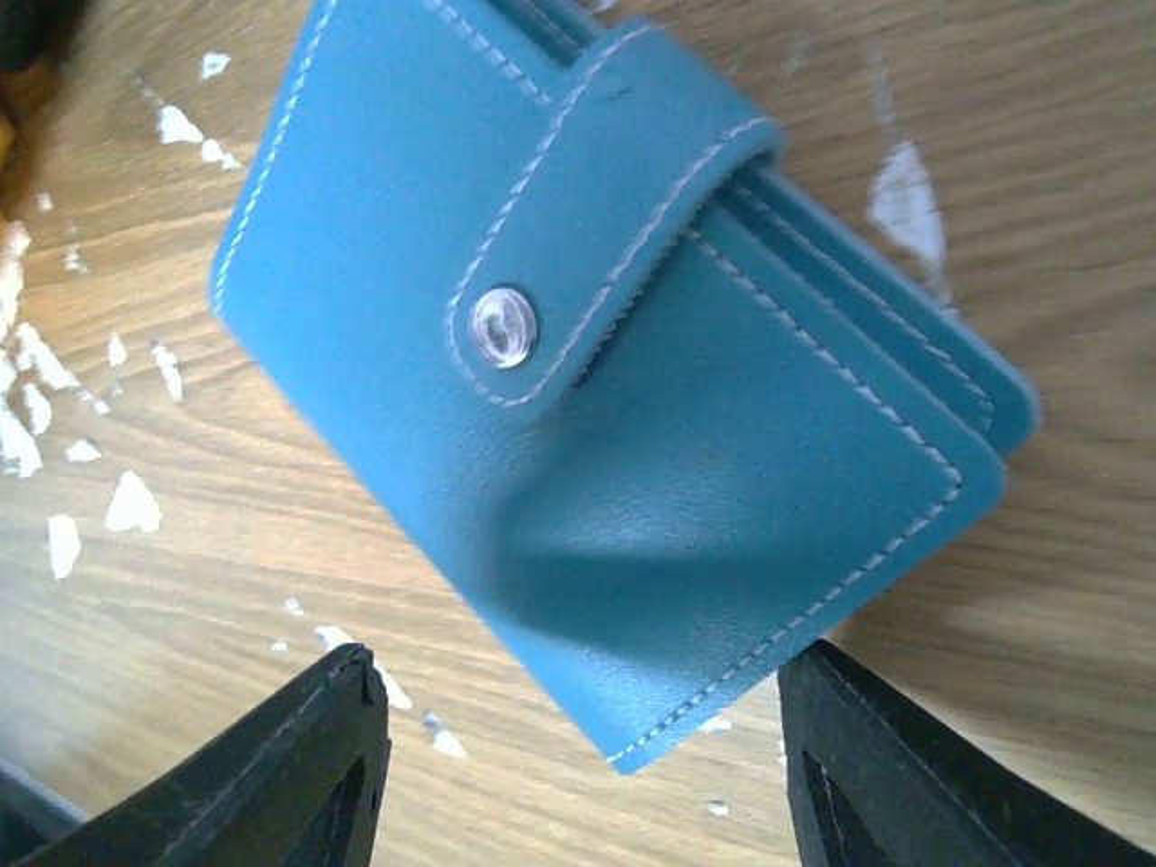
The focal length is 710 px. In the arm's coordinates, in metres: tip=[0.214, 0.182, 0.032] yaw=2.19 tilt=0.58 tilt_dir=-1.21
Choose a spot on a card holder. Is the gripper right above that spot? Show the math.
Card holder: at (672, 425)
Where the gripper would land: (584, 678)
Offset right in the image ≈ 0.010 m
Offset up in the image ≈ 0.037 m
Image right, in the arm's axes = (cos(yaw), sin(yaw)) = (cos(2.19), sin(2.19)) = (-0.580, 0.814)
Image up, in the arm's axes = (-sin(yaw), cos(yaw)) = (-0.814, -0.580)
Move = offset right × image right + offset up × image up = 0.010 × (-0.580, 0.814) + 0.037 × (-0.814, -0.580) = (-0.036, -0.013) m
New position = tip + move = (0.214, 0.182) + (-0.036, -0.013) = (0.178, 0.169) m
Distance to move = √((-0.036)² + (-0.013)²) = 0.038 m
Lined up (within 0.02 m)? 0.038 ≥ 0.02, so no
